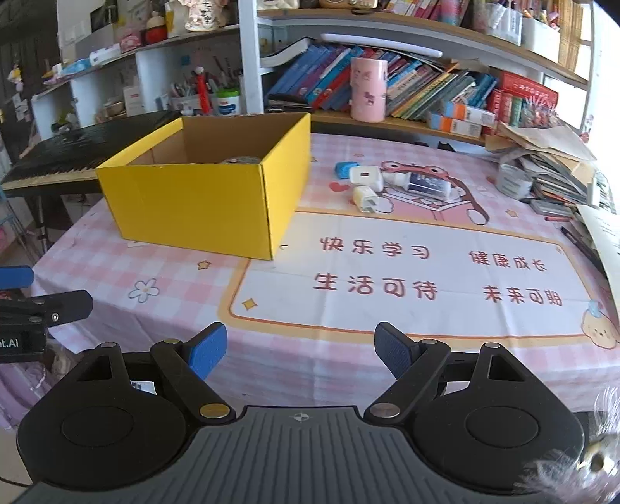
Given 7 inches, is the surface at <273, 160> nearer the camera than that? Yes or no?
No.
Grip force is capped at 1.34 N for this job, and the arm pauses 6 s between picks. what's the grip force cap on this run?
The grip force cap is 1.34 N.
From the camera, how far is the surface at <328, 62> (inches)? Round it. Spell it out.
Twenty-five inches.
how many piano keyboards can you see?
Just one.
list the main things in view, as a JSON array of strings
["open yellow box", "books", "pink cup", "piano keyboard", "table with pink checked cloth", "shelves", "stack of papers", "small bottles", "black gripper with blue tips"]
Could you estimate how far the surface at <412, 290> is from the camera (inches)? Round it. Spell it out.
Eleven inches.
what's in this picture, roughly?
A black gripper with blue tips faces a table with a pink checked cloth, an open yellow box and some small items, with shelves of books behind.
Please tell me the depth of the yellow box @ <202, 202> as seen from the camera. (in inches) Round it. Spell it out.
Eleven inches.
